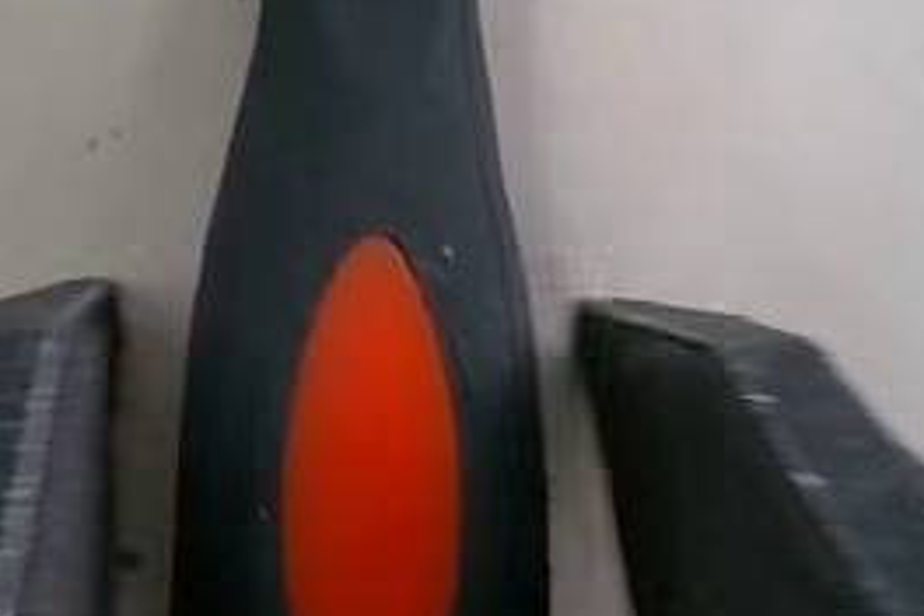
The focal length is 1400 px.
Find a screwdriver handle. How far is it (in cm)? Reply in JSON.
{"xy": [365, 411], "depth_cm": 9.1}
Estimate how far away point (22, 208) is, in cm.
11.5
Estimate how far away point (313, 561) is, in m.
0.087
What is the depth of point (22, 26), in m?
0.123
